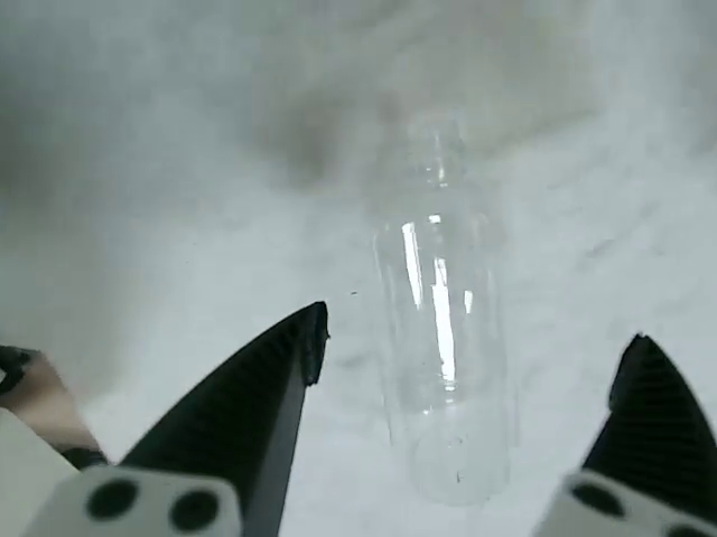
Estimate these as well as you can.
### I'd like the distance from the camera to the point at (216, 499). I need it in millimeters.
I'd say 71 millimeters.

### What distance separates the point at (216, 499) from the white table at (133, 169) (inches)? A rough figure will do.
Approximately 4 inches.

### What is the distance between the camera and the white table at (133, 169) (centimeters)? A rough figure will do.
Close to 15 centimeters.

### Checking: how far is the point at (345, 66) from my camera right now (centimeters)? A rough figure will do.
About 15 centimeters from the camera.

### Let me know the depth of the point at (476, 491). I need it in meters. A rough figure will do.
About 0.21 meters from the camera.

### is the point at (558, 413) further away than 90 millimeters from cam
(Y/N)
Y

